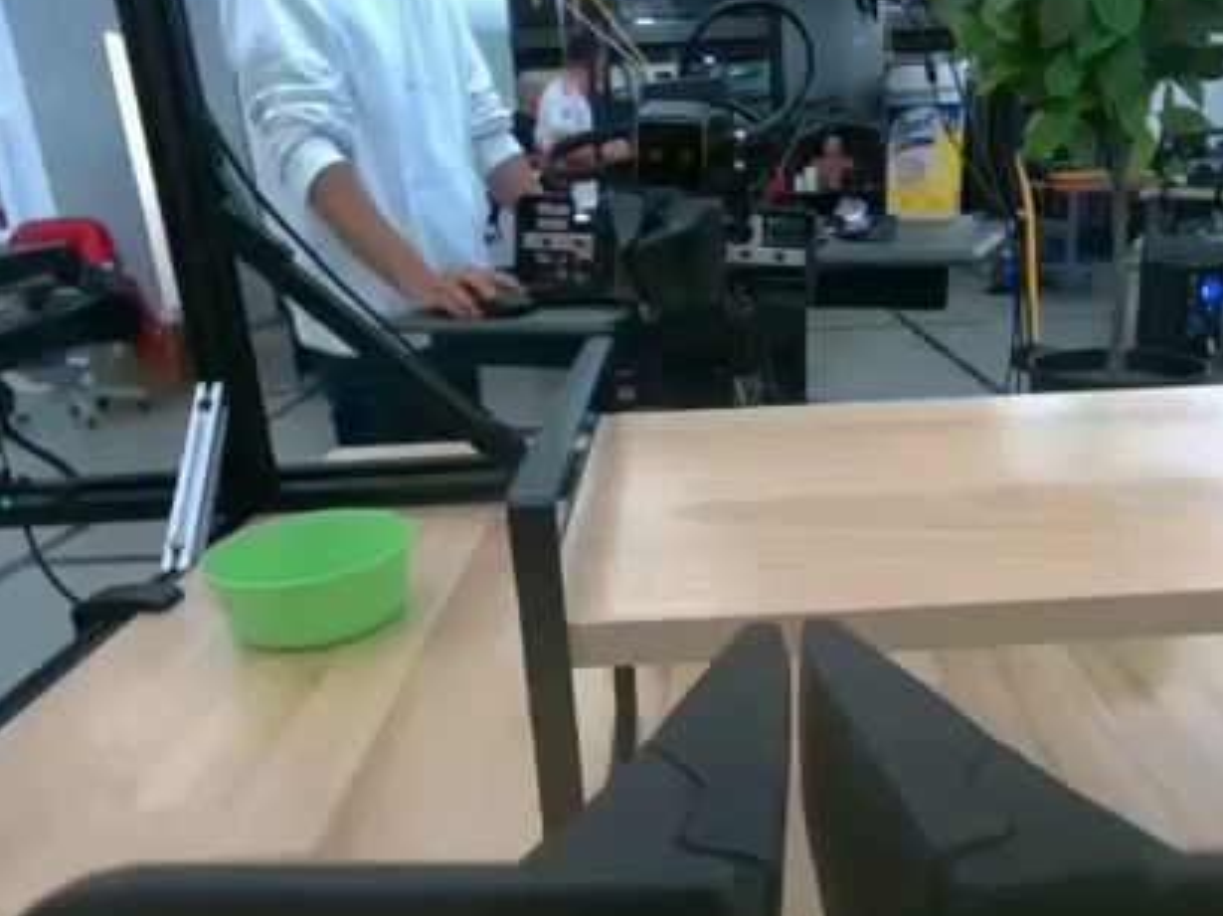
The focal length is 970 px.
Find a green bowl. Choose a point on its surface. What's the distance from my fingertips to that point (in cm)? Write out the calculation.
Where the fingertips would meet: pixel (796, 662), depth ≈ 10.9 cm
Green bowl: pixel (329, 595), depth ≈ 52.4 cm
Ahead = object depth - fingertip depth = 52.4 - 10.9 = 41.5 cm
Right of the fingertips ≈ -21.3 cm
Down from the fingertips ≈ 3.5 cm
Straight-line distance = √(ahead² + right² + down²) = √(41.5² + (-21.3)² + 3.5²) = 46.8 cm
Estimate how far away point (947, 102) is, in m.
1.348
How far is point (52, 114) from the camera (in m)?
3.661
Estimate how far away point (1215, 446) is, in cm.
33.1
